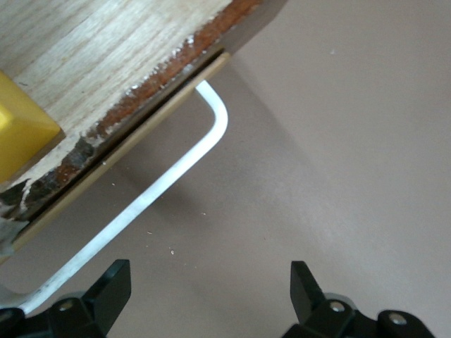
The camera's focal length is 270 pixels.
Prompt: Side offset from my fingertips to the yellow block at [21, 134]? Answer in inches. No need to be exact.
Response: Left 4 inches.

